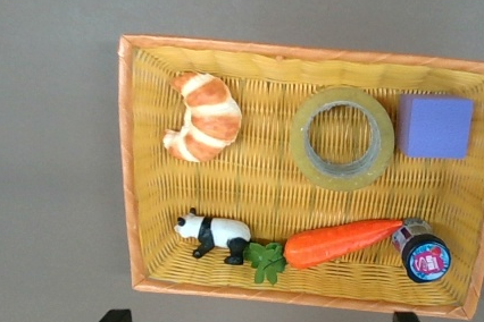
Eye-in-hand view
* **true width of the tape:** 4.3 inches.
